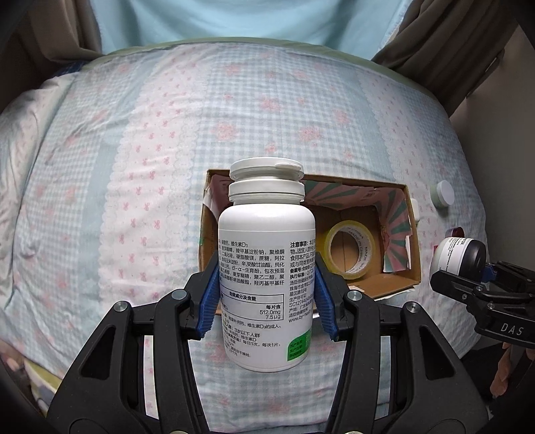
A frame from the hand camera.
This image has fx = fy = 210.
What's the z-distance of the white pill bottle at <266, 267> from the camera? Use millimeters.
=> I'd say 77 mm.
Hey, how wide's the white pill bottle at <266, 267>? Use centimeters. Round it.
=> It's about 4 cm across.
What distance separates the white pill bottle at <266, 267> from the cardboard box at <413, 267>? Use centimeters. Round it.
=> approx 29 cm
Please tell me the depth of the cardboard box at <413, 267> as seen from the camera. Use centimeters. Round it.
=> It's 25 cm away.
